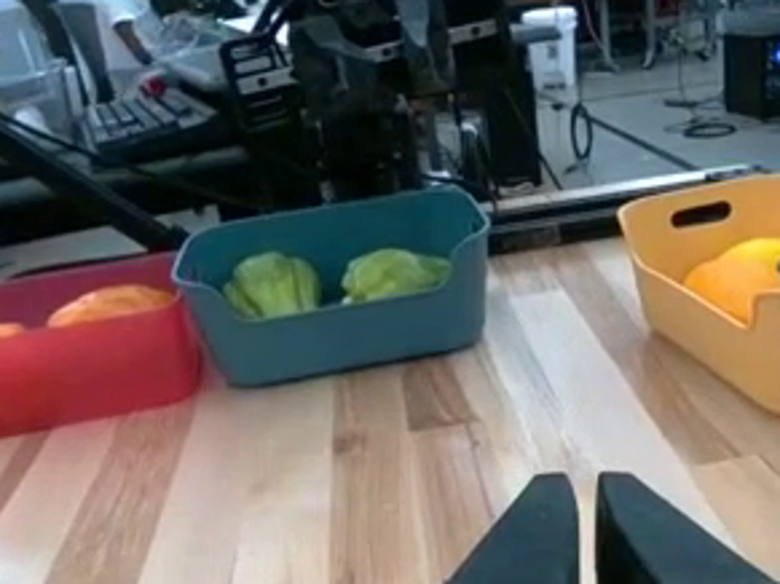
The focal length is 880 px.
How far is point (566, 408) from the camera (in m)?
0.50
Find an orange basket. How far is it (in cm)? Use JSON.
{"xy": [684, 226], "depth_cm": 58.8}
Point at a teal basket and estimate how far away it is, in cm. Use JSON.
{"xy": [344, 336], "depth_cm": 55.6}
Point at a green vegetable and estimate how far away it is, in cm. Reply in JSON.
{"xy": [272, 285], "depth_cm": 59.4}
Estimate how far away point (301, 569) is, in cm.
39.0
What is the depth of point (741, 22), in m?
5.03
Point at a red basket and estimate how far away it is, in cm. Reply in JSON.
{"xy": [41, 379], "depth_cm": 53.1}
